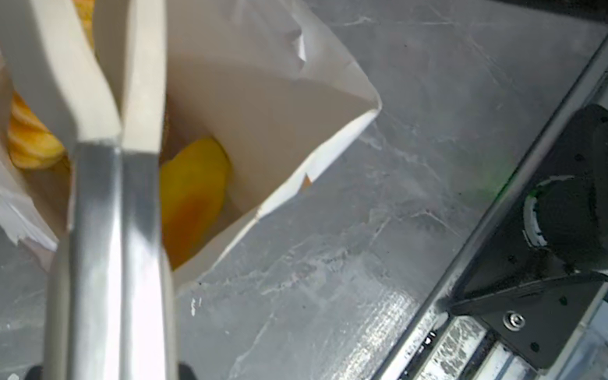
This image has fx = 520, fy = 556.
**Question:** What is the depth value of the point at (573, 377)?
**Answer:** Approximately 48.4 cm

**Question:** From where this photo was taken, how far away is the point at (192, 215)?
**Answer:** Approximately 33.2 cm

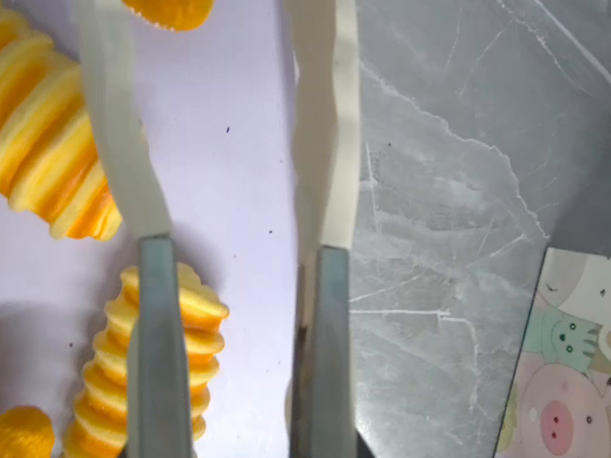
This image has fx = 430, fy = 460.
**Question:** What is the depth value of the point at (114, 410)?
**Answer:** Approximately 19.0 cm

**Question:** From where this photo was taken, how far away is the point at (253, 96)?
**Answer:** Approximately 23.2 cm

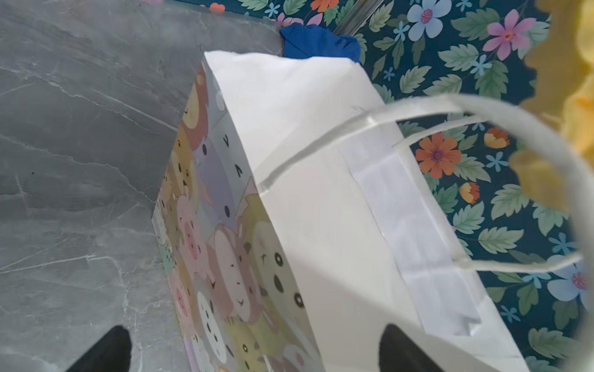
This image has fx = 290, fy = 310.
**Question:** What is the depth value of the point at (279, 342)?
**Answer:** Approximately 13.8 cm

**Question:** From where this photo was taken, how far away is the point at (440, 147)?
**Answer:** Approximately 63.8 cm

